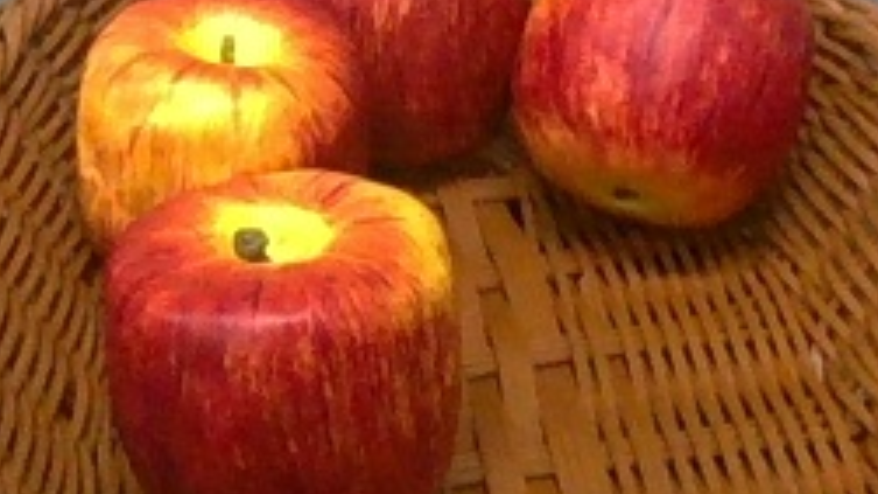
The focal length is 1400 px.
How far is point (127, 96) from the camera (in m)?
0.300
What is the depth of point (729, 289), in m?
0.344
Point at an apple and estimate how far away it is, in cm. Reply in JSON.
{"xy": [278, 306], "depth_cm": 23.7}
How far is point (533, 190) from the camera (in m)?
0.376
